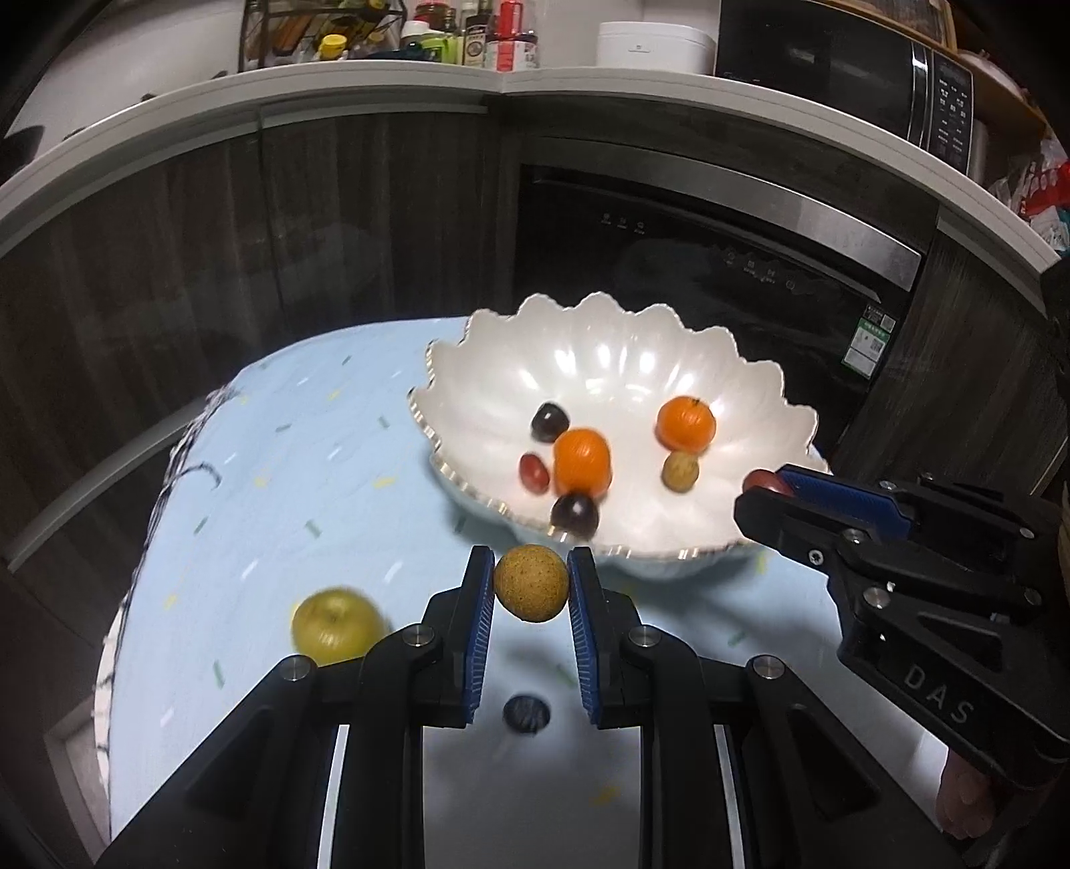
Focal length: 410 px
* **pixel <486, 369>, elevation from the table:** 3.2 cm
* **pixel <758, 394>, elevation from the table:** 5.1 cm
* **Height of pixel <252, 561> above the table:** 0.0 cm
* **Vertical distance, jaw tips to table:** 9.1 cm
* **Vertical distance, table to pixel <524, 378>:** 1.7 cm
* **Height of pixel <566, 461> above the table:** 3.8 cm
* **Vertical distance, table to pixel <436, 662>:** 12.2 cm
